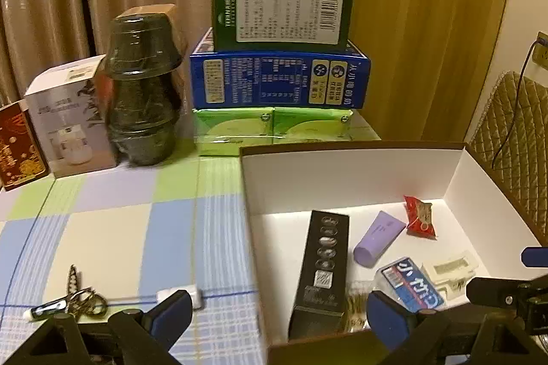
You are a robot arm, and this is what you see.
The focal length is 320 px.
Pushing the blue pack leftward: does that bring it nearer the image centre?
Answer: yes
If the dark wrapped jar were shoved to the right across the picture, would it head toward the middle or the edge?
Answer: the middle
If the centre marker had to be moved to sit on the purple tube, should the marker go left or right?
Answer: right
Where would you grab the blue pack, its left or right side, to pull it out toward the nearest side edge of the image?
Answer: right
